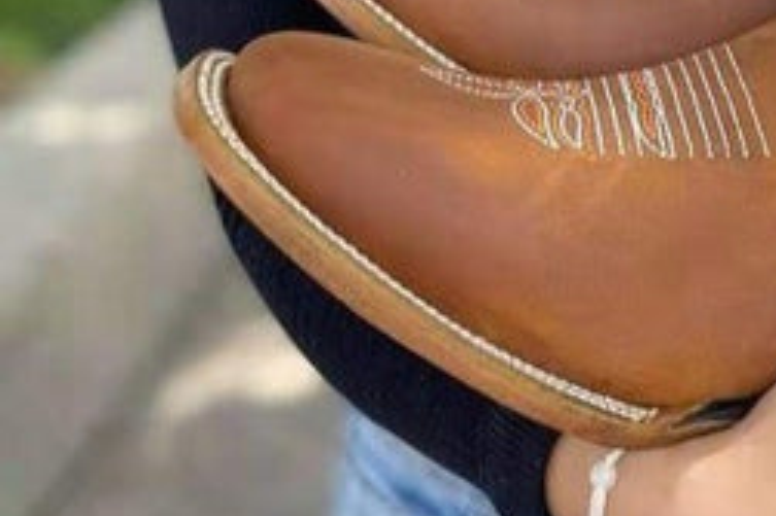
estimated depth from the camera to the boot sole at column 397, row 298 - 941 millimetres
